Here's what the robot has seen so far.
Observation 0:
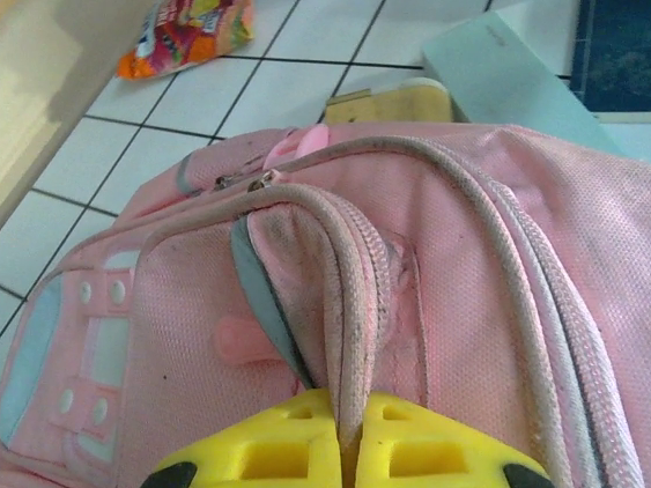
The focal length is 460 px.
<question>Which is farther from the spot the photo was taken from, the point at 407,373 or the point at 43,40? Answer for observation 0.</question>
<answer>the point at 43,40</answer>
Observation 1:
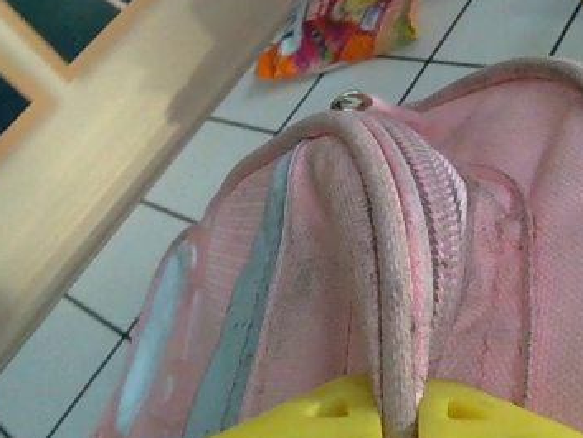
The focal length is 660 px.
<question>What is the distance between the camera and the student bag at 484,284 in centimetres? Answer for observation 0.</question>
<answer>about 10.5 centimetres</answer>
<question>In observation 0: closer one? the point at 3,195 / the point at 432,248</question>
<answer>the point at 432,248</answer>
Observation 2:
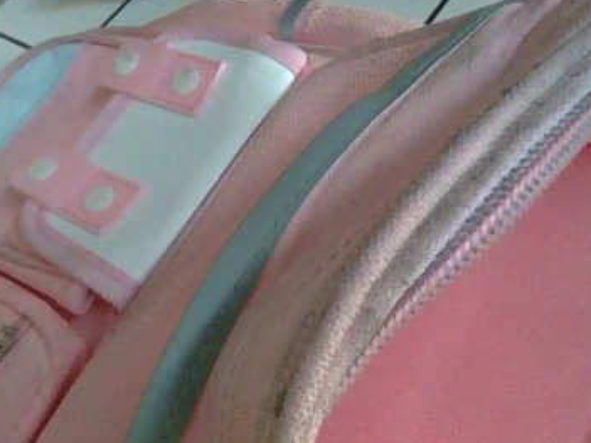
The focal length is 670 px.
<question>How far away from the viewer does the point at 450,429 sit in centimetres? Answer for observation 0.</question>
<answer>about 7.4 centimetres</answer>
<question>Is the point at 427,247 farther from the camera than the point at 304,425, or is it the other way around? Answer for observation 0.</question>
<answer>the point at 427,247</answer>
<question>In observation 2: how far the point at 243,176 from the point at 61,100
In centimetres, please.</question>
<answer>about 10.9 centimetres</answer>
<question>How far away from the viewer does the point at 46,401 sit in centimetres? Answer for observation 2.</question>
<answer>about 20.8 centimetres</answer>
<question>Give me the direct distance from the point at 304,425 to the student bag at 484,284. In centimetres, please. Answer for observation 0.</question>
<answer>about 5.4 centimetres</answer>
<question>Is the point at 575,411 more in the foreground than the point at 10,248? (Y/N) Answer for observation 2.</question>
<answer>Y</answer>
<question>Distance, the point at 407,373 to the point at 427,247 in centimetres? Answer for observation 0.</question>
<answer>about 3.3 centimetres</answer>
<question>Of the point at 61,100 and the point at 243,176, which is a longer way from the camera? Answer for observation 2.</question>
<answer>the point at 61,100</answer>
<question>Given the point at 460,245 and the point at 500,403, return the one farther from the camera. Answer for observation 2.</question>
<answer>the point at 500,403</answer>
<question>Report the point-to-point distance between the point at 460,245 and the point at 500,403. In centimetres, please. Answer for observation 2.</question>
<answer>about 11.7 centimetres</answer>
